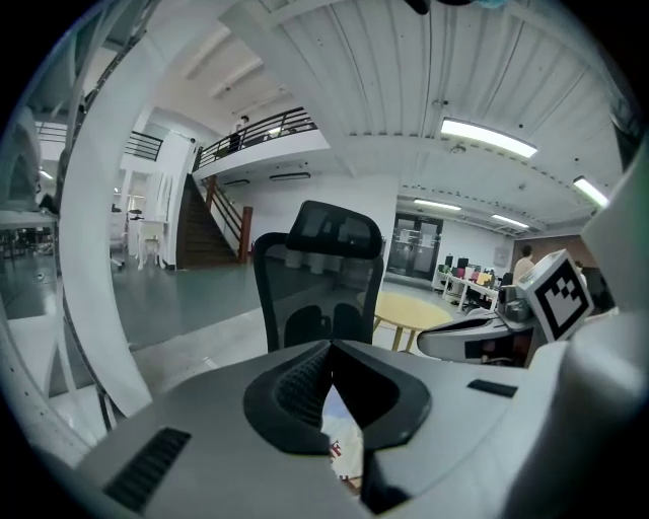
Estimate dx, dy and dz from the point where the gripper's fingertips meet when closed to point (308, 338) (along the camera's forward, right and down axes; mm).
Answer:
(395, -68, 208)

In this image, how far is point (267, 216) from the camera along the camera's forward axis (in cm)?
417.9

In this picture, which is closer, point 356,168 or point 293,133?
point 293,133

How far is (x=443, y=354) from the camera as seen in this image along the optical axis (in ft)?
0.41

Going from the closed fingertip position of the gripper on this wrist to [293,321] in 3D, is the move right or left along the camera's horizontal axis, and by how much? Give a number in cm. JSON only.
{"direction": "left", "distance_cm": 11.4}

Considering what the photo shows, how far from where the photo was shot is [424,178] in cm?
283.7

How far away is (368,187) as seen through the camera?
3.22 meters

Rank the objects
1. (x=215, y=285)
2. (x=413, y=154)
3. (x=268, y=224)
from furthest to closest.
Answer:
(x=268, y=224), (x=413, y=154), (x=215, y=285)

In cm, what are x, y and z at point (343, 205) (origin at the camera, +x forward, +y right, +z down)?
(344.6, 40.0, -135.7)

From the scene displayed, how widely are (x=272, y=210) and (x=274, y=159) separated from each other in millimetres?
1559

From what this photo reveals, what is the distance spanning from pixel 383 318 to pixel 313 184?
12.465 feet

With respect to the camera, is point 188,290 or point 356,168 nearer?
point 188,290

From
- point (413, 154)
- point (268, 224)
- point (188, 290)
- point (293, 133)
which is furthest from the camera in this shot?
point (268, 224)

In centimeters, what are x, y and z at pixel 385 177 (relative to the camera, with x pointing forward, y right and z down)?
(307.7, 134.2, -192.7)

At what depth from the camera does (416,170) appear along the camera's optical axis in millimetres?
2629

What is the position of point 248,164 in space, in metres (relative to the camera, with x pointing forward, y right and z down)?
(3.053, -1.822, -2.338)

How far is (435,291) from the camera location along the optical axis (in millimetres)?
4542

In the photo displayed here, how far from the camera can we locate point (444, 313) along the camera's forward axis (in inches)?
30.19

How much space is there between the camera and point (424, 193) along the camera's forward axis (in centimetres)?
334.1

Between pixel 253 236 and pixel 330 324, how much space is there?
4.59 meters

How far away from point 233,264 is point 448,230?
6.09 meters

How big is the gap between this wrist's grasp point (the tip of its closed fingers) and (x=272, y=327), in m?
0.41

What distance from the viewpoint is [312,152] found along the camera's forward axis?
2412mm

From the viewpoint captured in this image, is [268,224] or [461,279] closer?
[461,279]

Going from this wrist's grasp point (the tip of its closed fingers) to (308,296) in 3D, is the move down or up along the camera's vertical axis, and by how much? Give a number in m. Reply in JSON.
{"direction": "down", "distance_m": 0.058}

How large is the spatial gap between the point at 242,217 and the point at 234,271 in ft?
4.06

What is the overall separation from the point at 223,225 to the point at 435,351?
461.4cm
